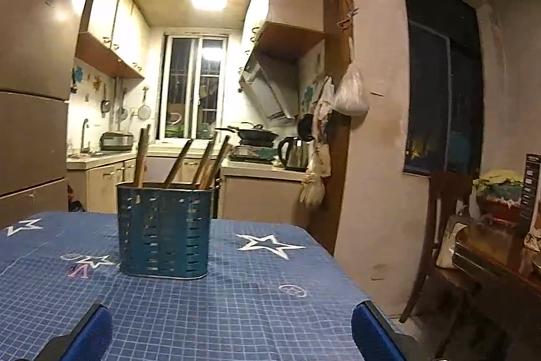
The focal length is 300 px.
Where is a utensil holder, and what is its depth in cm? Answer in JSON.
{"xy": [162, 224], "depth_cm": 43.2}
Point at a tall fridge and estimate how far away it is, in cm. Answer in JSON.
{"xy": [14, 108], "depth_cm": 76.2}
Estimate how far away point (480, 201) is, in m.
1.393
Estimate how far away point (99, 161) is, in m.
1.767
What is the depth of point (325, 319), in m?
0.356
